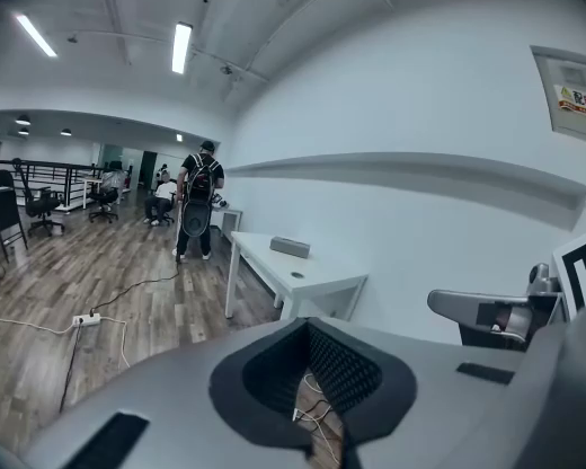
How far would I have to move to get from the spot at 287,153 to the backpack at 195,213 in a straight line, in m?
1.445 m
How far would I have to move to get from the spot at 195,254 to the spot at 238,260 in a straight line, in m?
1.691 m
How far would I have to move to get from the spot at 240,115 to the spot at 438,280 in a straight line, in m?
4.633 m
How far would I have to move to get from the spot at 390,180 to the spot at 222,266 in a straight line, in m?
2.360 m
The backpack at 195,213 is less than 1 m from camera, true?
no
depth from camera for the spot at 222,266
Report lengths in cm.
242.2 cm
